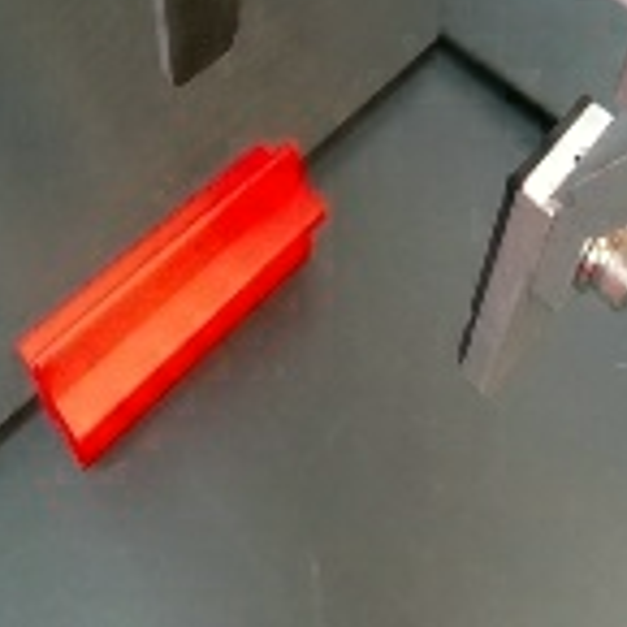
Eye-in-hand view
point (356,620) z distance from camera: 191 millimetres
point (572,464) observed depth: 218 millimetres
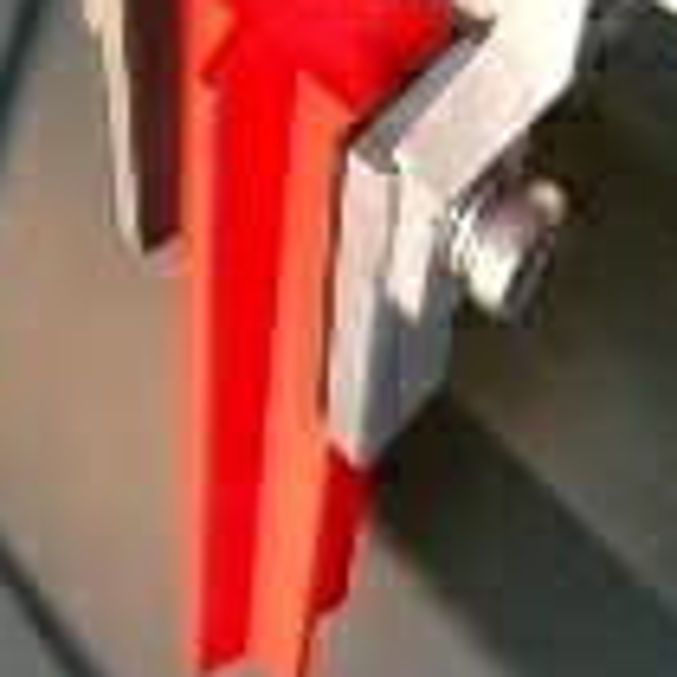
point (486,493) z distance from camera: 274 millimetres
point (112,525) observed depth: 354 millimetres
